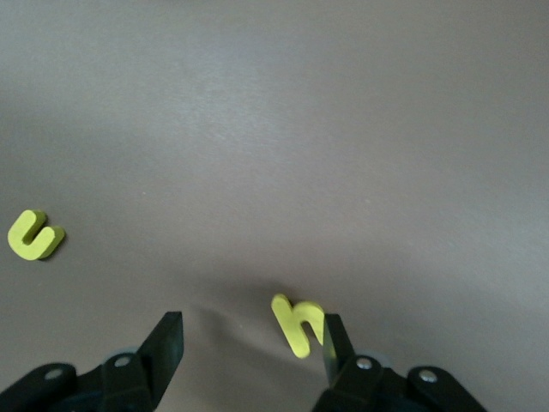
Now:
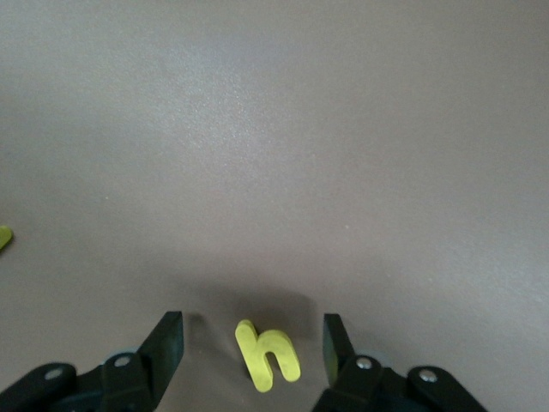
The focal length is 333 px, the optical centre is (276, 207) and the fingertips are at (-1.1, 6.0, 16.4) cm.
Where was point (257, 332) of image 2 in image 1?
[292, 304]
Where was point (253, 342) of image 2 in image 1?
[288, 313]
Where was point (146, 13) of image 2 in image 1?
[163, 18]
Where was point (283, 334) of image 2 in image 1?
[316, 305]
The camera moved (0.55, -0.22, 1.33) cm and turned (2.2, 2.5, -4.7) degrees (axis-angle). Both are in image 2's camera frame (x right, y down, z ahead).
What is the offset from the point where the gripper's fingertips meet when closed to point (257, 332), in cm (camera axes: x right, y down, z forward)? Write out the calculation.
Match in image 1: (292, 304)
Lens distortion: small
Corrected for the turn = (292, 304) rotated by (-2.2, -2.5, 4.7) degrees = (269, 318)
Parallax in y = 318 − 332 = -14 px
Pixels from centre = 318 − 207 = 111 px
Depth = (focal length × move down − pixels from centre × move ahead) ÷ parallax = (333 × (-0.22) − 111 × 1.33) ÷ (-14) = (-73.26 − 147.63) ÷ (-14) = -220.89 ÷ (-14) = 15.8 cm
Right of the camera = (x − centre x) × depth ÷ focal length = (257 − 276) × 15.8 ÷ 333 = -0.9 cm
Down from the camera = (y − centre y) × depth ÷ focal length = (332 − 207) × 15.8 ÷ 333 = 5.9 cm
From the fingertips = (right, down, depth) − fingertips = (-0.9, 5.9, 15.8) − (-1.1, 6.0, 16.4) = (0.2, -0.1, -0.6) cm
Between the fingers? yes
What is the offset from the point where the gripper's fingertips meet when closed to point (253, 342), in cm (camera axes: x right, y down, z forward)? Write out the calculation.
Match in image 1: (288, 313)
Lens distortion: small
Corrected for the turn = (288, 313) rotated by (-2.2, -2.5, 4.7) degrees = (264, 327)
Parallax in y = 327 − 342 = -15 px
Pixels from centre = 327 − 207 = 120 px
Depth = (focal length × move down − pixels from centre × move ahead) ÷ parallax = (333 × (-0.22) − 120 × 1.33) ÷ (-15) = (-73.26 − 159.6) ÷ (-15) = -232.86 ÷ (-15) = 15.5 cm
Right of the camera = (x − centre x) × depth ÷ focal length = (253 − 276) × 15.5 ÷ 333 = -1.1 cm
Down from the camera = (y − centre y) × depth ÷ focal length = (342 − 207) × 15.5 ÷ 333 = 6.3 cm
From the fingertips = (right, down, depth) − fingertips = (-1.1, 6.3, 15.5) − (-1.1, 6.0, 16.4) = (0.0, 0.3, -0.9) cm
Between the fingers? yes
